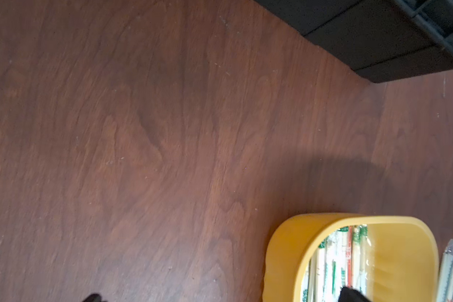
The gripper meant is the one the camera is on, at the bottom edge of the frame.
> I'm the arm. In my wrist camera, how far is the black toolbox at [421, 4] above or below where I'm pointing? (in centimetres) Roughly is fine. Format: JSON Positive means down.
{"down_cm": -10}
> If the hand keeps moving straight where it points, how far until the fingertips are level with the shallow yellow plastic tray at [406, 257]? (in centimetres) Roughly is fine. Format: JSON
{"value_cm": 12}
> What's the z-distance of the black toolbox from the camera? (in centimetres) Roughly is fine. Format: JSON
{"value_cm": 15}
